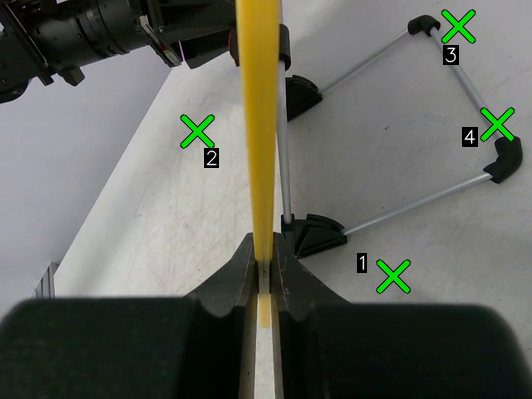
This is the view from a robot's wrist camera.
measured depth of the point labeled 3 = 0.233 meters
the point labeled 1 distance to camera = 0.192 meters
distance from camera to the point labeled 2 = 0.476 meters
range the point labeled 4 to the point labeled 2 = 0.378 meters
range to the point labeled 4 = 0.186 meters
